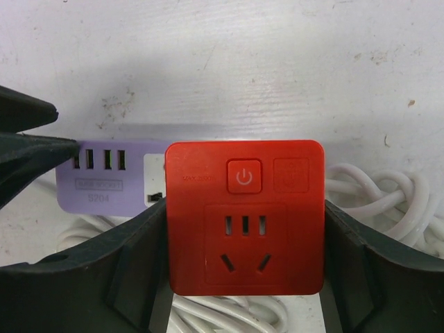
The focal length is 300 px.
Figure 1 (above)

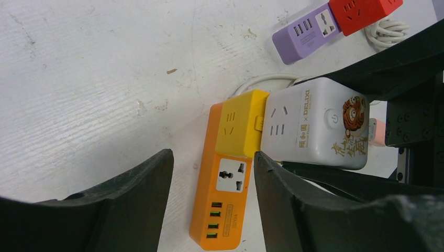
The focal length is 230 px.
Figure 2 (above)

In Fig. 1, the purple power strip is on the left.
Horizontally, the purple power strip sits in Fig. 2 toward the right.
